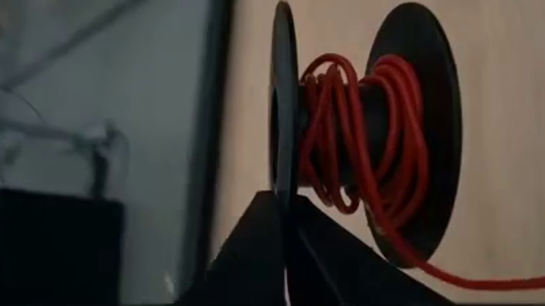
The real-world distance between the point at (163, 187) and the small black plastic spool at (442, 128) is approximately one hundred eighty-seven centimetres.
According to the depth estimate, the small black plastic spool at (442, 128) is ten centimetres from the camera.
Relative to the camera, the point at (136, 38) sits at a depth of two hundred thirty-three centimetres.
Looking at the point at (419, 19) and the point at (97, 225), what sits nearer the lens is the point at (419, 19).
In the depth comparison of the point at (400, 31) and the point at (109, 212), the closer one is the point at (400, 31).
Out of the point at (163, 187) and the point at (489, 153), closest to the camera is the point at (489, 153).
